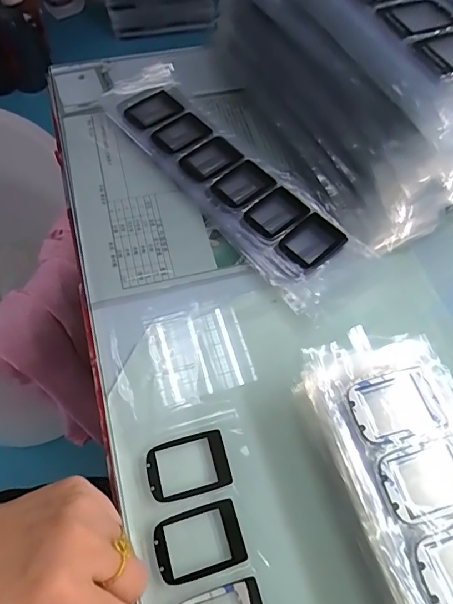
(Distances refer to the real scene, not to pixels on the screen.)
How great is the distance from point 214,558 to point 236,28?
47.6 cm

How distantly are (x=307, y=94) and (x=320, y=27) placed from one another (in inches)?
1.93

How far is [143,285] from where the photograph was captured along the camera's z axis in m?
0.35

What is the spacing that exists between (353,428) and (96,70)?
0.44 m

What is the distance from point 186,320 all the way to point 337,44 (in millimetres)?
236

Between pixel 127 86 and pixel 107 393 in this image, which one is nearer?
pixel 107 393

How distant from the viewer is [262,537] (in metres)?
0.26

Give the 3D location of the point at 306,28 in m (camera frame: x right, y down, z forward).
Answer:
(0.065, -0.222, 0.351)

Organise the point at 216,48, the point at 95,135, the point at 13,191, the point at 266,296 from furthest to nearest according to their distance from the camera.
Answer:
the point at 13,191 → the point at 216,48 → the point at 95,135 → the point at 266,296

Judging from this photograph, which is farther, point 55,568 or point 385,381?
point 385,381

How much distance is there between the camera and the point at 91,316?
0.33 m

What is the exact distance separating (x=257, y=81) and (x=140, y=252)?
235 millimetres

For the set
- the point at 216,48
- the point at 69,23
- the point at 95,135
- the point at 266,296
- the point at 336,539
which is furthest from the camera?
the point at 69,23

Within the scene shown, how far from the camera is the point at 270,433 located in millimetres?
290

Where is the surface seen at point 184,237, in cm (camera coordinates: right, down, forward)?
(-3.6, -5.5, 36.8)

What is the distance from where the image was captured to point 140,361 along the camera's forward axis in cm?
31.6

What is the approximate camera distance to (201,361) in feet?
1.04

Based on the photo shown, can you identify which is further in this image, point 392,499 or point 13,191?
point 13,191

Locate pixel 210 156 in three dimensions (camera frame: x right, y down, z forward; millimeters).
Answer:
(-15, -132, 395)

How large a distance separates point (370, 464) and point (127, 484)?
14.8 centimetres

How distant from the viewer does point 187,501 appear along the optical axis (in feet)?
0.88

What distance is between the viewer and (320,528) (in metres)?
0.26

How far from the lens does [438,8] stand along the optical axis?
324mm
